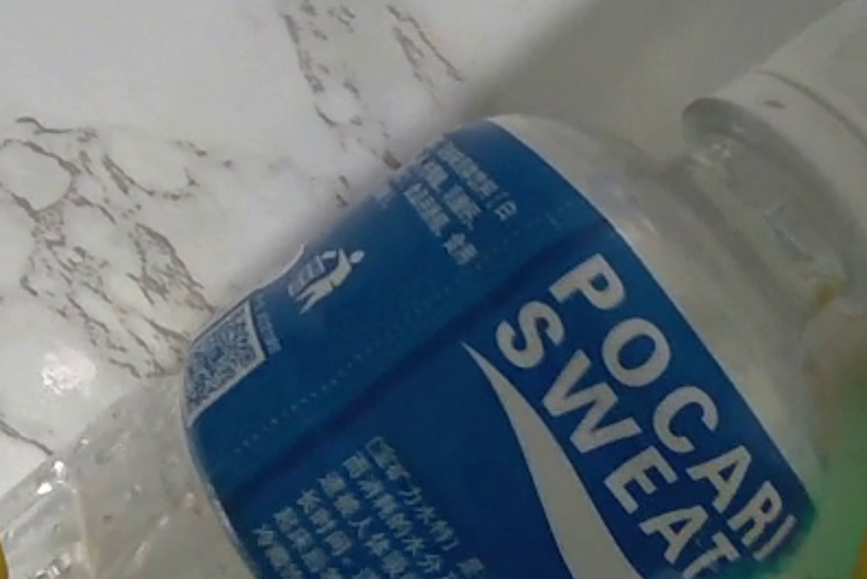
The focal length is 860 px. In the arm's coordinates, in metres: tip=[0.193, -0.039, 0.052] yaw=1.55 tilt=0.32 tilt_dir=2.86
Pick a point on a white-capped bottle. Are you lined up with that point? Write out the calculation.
White-capped bottle: at (496, 442)
Where the gripper would land: (427, 551)
Offset right in the image ≈ 0.007 m
Offset up in the image ≈ 0.015 m
Image right, in the arm's axes = (cos(yaw), sin(yaw)) = (cos(1.55), sin(1.55)) = (0.021, 1.000)
Image up, in the arm's axes = (-sin(yaw), cos(yaw)) = (-1.000, 0.021)
Move = offset right · image right + offset up · image up = 0.007 · (0.021, 1.000) + 0.015 · (-1.000, 0.021) = (-0.015, 0.007) m
Goal = tip + move = (0.193, -0.039) + (-0.015, 0.007) = (0.178, -0.032) m
Distance to move = √((-0.015)² + 0.007²) = 0.017 m
Lined up (within 0.02 m)? 0.017 < 0.02, so yes
